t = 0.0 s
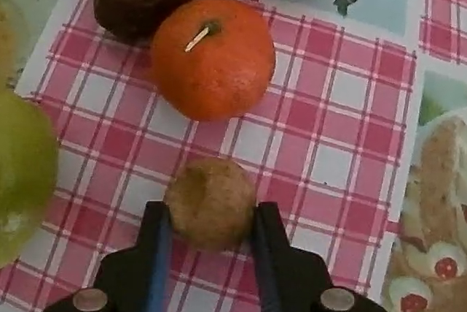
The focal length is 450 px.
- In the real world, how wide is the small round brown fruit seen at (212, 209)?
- 24mm.
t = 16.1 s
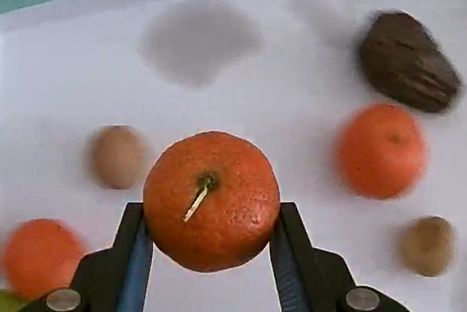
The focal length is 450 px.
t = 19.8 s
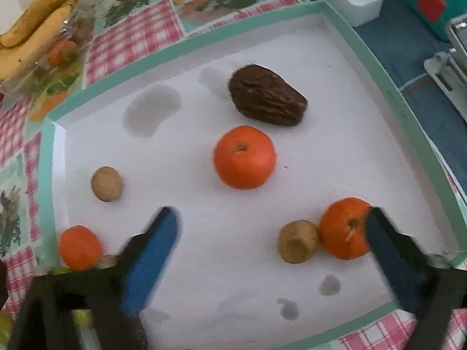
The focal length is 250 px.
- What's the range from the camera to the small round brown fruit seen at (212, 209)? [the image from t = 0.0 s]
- 108mm.
